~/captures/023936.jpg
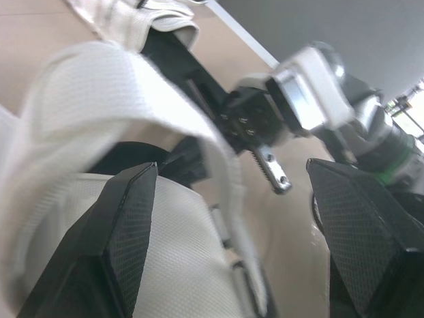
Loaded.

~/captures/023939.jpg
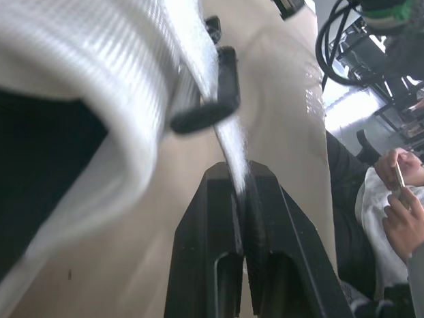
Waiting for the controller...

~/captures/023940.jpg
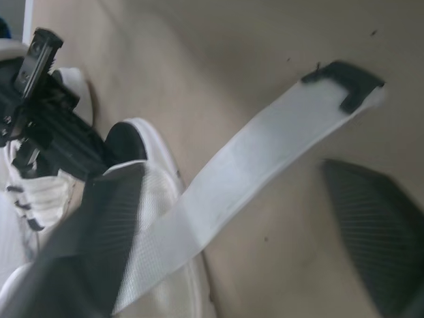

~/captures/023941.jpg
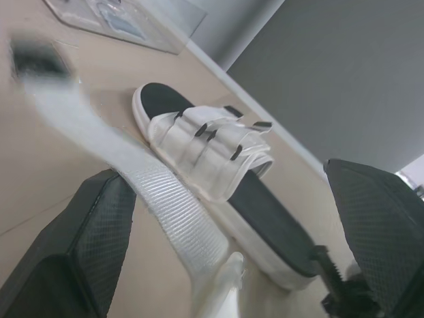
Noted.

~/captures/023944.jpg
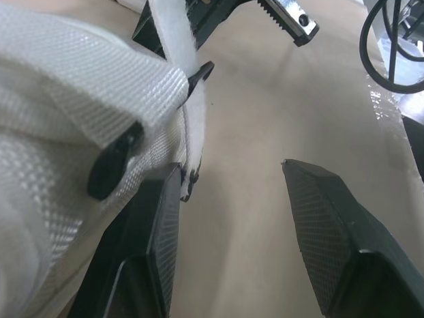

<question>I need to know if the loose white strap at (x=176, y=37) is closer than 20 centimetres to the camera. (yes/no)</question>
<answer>Yes</answer>
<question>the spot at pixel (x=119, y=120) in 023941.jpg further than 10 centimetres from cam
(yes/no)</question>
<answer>Yes</answer>
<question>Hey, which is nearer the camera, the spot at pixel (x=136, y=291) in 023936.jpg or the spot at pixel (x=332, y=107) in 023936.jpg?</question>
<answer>The spot at pixel (x=136, y=291) in 023936.jpg</answer>
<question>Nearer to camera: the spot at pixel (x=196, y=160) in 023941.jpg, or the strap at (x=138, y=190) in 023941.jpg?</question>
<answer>The strap at (x=138, y=190) in 023941.jpg</answer>
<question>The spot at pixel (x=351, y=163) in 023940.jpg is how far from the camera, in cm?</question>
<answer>9.2 centimetres</answer>
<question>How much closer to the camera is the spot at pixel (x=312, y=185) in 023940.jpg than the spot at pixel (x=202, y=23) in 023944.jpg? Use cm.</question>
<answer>3.7 centimetres</answer>
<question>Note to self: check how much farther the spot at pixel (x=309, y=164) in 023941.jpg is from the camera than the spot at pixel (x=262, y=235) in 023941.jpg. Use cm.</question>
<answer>46.6 centimetres</answer>
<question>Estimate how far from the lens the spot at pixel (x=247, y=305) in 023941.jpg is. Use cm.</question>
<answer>21.4 centimetres</answer>
